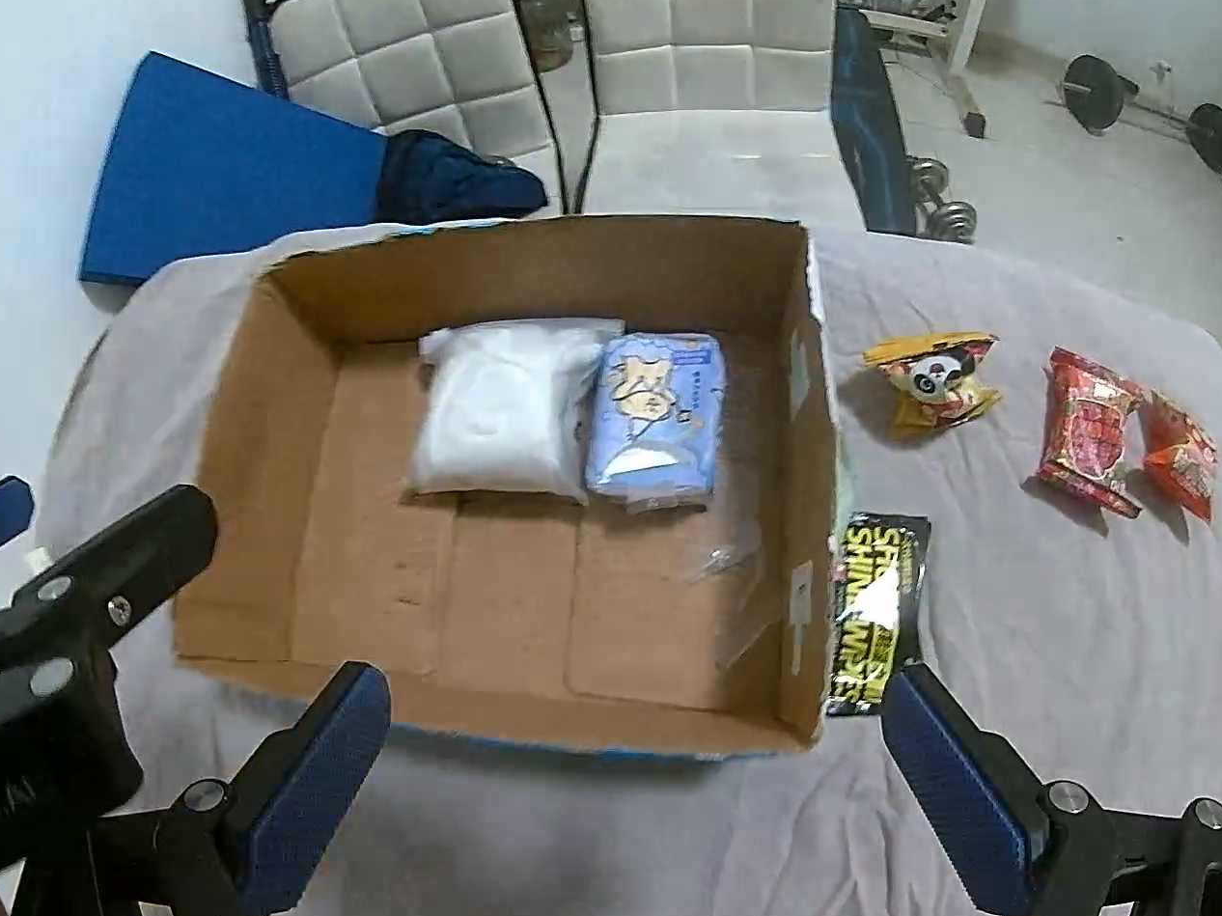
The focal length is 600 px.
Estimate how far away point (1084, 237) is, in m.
1.196
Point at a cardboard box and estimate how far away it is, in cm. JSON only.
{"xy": [522, 619], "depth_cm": 33.5}
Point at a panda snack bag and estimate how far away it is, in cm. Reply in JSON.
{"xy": [930, 371], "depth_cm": 30.5}
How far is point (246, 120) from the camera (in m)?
0.515
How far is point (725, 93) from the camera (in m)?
0.811
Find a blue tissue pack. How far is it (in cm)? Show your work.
Location: (662, 383)
Opposite edges: (593, 413), (720, 428)
Apparent size = sqrt((720 - 593)^2 + (428 - 413)^2) = 128 px
Actual size ≈ 7.0 cm
Depth = focal length * actual size / apparent size = 600 * 7.0 / 128 = 32.8 cm
